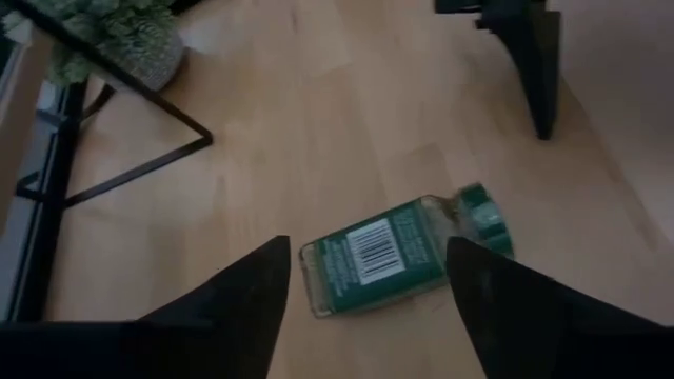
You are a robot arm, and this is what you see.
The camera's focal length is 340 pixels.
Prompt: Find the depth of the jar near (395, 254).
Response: 0.168 m

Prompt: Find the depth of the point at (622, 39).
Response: 0.206 m

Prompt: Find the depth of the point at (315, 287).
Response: 0.180 m

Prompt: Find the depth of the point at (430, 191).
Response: 0.219 m

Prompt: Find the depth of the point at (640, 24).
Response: 0.205 m

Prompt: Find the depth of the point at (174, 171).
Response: 0.319 m

